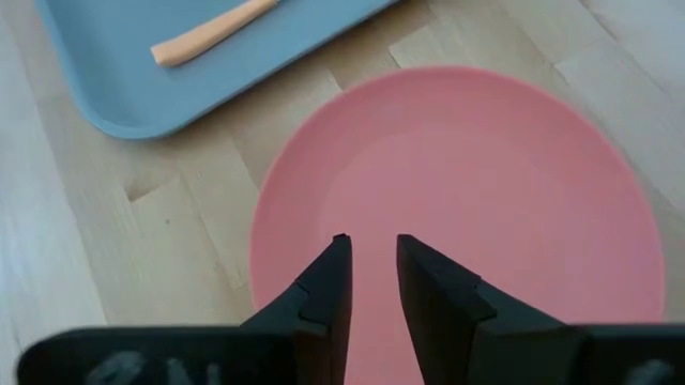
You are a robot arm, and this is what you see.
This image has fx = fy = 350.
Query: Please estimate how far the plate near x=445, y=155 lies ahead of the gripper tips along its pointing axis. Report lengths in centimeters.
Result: Close to 14.4 cm.
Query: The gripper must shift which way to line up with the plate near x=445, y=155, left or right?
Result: For the plate near x=445, y=155, it's right.
